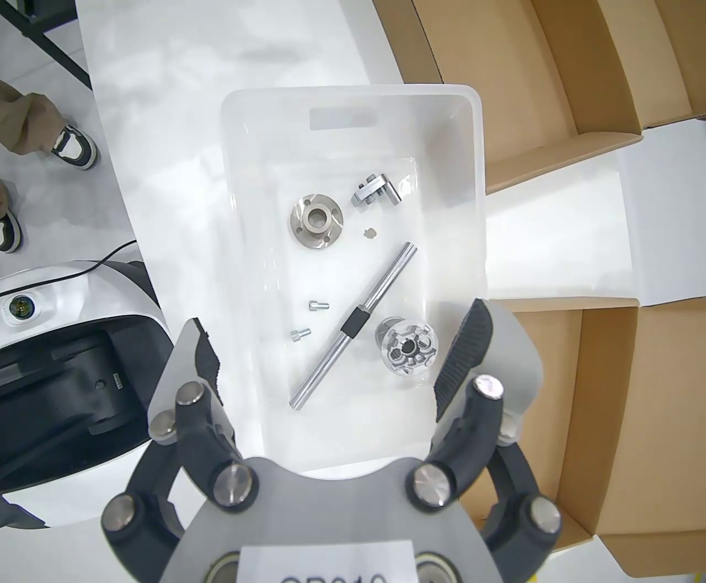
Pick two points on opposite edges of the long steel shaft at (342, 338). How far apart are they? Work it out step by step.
Actual span ≈ 23.3 cm
Endpoints: (291, 407), (413, 244)
Span in pixels = √((413 - 291)² + (407 - 244)²) = 204 px
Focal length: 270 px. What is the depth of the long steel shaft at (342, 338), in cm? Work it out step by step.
Distance from the camera = focal length × actual span / span in pixels = 270 × 23.3 / 204 = 30.8 cm
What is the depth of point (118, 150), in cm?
26.1
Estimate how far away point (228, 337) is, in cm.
29.2
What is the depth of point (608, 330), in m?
0.309
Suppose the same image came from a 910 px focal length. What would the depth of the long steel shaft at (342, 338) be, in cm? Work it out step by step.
Distance from the camera = focal length × actual span / span in pixels = 910 × 23.3 / 204 = 103.9 cm
